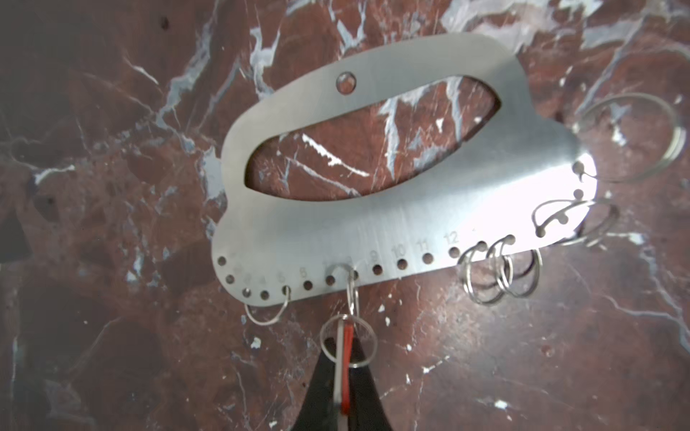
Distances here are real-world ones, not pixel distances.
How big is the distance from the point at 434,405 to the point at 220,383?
10.7cm

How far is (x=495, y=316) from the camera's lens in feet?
0.33

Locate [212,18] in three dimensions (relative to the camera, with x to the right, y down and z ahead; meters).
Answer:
(-0.055, -0.077, 0.102)

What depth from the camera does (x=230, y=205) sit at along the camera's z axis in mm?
111

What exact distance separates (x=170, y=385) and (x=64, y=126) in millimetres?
135

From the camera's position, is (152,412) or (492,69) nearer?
(492,69)

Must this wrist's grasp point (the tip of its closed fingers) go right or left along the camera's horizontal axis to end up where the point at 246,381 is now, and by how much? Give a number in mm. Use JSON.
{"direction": "left", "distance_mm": 49}

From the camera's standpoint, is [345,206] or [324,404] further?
[345,206]

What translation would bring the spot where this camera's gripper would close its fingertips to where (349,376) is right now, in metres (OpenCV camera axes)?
(0.002, -0.005, -0.021)

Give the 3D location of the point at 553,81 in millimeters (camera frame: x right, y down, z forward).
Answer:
(76, -45, 87)

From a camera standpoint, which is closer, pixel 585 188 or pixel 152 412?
pixel 585 188

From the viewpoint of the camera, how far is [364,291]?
0.11 metres

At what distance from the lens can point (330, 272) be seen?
10.5 centimetres

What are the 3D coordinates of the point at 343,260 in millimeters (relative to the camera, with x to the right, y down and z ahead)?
(0, 18, 104)

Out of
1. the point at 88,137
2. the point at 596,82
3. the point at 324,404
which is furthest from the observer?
the point at 88,137

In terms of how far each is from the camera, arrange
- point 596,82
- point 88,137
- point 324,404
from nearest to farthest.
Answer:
point 324,404, point 596,82, point 88,137

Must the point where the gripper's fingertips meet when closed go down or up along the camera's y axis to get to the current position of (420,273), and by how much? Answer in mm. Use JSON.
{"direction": "up", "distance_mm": 27}

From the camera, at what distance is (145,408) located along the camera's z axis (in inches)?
5.35

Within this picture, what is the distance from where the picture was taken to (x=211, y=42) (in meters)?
0.10

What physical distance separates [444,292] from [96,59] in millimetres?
186

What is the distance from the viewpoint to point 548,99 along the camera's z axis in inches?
3.46

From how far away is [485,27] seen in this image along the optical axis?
0.09 meters

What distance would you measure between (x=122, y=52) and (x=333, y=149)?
0.11 m

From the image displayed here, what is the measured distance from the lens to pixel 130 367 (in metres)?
0.13

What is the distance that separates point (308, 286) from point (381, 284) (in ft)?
0.11

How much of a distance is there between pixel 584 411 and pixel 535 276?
0.06 meters

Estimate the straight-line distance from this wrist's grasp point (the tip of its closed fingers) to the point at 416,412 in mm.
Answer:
52
